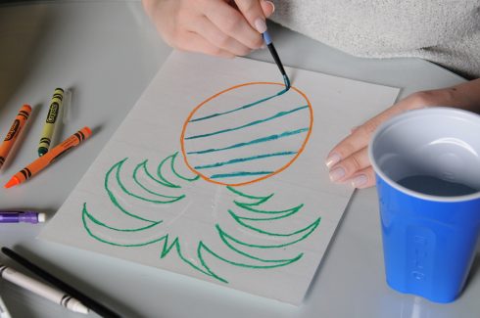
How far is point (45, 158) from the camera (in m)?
0.92
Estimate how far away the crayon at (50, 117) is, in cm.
94.9
